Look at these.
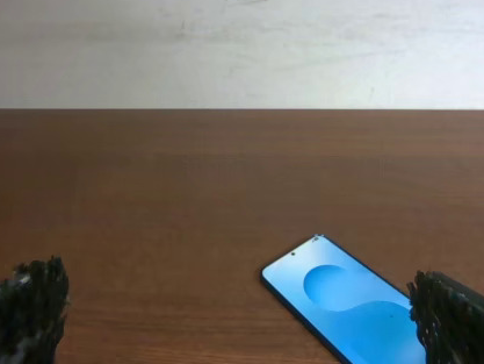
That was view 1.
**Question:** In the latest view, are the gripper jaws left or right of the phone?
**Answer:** left

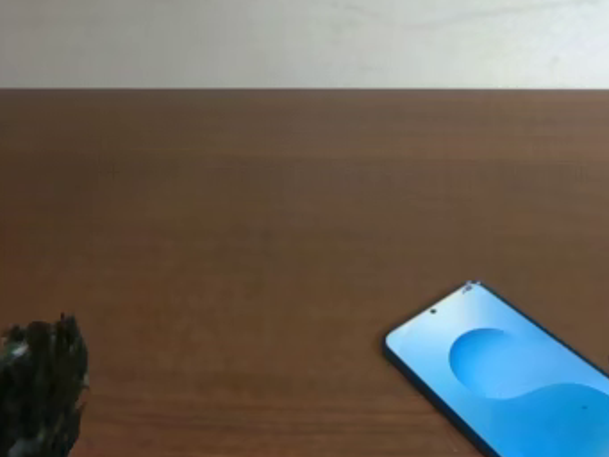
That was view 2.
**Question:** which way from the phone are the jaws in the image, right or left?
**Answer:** left

